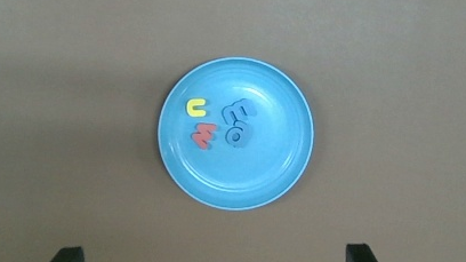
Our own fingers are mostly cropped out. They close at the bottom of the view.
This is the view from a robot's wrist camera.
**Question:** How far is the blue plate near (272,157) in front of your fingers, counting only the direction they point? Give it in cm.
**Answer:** 40.9 centimeters along the approach axis.

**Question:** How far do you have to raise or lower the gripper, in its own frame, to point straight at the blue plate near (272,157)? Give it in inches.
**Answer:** You'd move 3.0 inches down.

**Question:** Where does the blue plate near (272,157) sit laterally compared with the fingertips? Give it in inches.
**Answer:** Something like 1.9 inches right.

